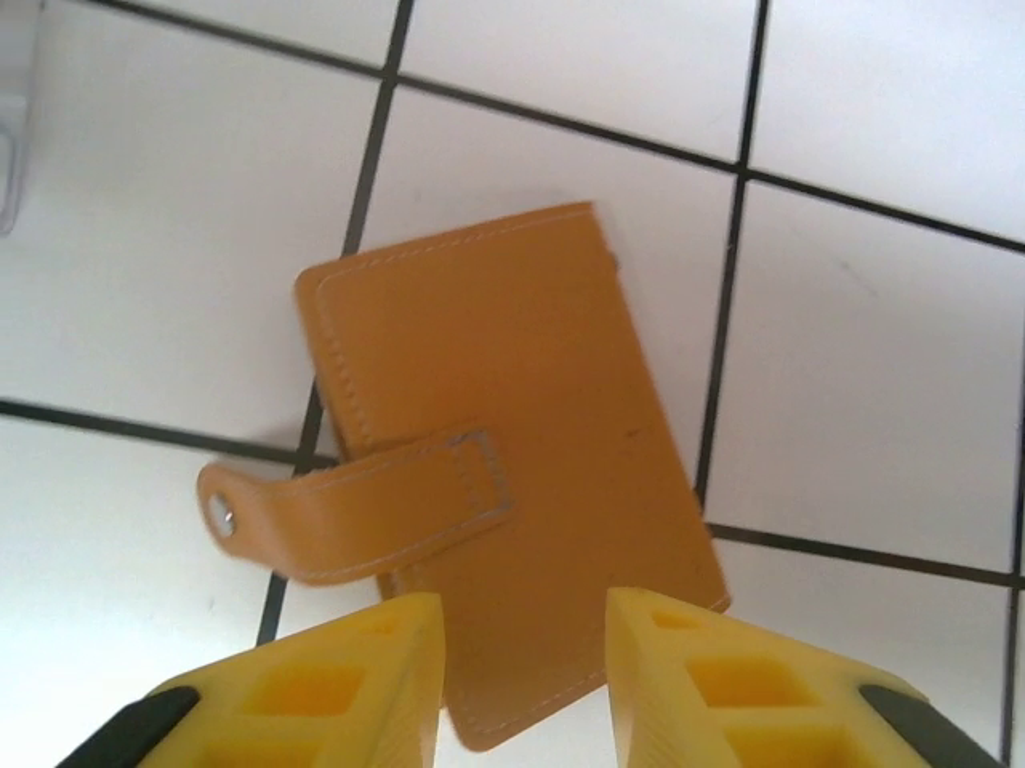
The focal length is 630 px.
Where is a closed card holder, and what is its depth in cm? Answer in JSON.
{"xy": [497, 384], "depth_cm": 13.9}
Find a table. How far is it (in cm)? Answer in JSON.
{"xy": [865, 96], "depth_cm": 18.7}
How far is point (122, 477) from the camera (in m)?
0.141
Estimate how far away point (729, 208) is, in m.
0.175
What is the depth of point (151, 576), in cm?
14.0
